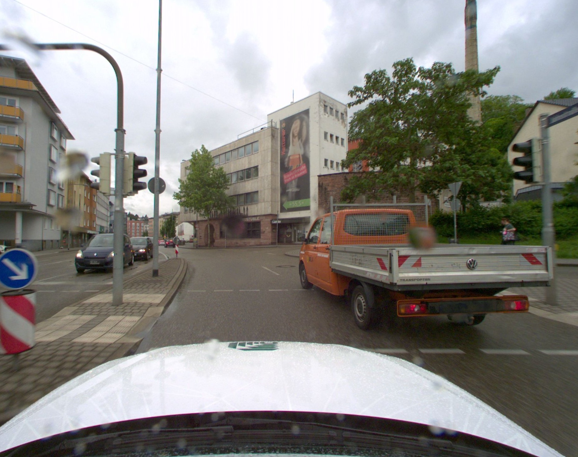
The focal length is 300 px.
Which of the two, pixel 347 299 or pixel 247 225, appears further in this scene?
pixel 247 225

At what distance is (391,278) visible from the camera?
3757mm

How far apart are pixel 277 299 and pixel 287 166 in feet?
105

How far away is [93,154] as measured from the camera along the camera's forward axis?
535cm

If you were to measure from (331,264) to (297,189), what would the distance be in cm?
3093

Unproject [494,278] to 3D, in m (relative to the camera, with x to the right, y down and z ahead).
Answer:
(2.15, 0.53, 3.56)

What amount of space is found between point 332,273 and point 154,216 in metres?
6.65

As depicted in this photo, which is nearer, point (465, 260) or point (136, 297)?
point (465, 260)

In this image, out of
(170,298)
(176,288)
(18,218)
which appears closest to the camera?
(170,298)

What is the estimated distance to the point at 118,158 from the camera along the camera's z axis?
593cm

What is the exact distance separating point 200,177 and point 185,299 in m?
33.2

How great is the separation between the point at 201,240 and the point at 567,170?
45142 millimetres

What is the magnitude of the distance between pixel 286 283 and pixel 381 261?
5607 millimetres

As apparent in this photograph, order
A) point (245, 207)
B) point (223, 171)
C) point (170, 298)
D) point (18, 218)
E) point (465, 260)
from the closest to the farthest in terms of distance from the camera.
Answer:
point (465, 260) < point (170, 298) < point (18, 218) < point (245, 207) < point (223, 171)

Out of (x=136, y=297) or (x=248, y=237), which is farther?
(x=248, y=237)

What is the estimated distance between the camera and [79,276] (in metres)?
3.17

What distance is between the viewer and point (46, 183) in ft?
105

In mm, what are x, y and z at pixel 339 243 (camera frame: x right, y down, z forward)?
(848, 270, 5487)

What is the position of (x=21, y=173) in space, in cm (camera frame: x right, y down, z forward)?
(-2666, -539, 2687)

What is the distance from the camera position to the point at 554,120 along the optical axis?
6152mm

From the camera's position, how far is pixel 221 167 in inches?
1780

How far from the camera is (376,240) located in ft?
18.7

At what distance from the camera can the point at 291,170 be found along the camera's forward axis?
37347 mm
